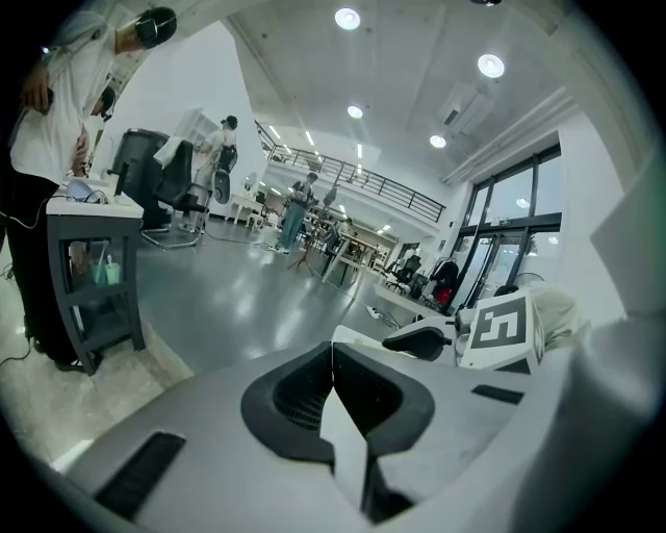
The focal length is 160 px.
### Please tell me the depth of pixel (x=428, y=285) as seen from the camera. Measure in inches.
Around 179.2 in.

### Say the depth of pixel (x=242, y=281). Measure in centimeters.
Around 133.2 cm.

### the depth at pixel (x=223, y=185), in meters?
Around 1.738 m.

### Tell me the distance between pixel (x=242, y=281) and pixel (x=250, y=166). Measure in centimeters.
Around 417.4 cm.

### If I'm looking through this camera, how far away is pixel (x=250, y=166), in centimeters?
Around 378.4 cm.

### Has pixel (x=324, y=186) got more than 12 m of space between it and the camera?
No.

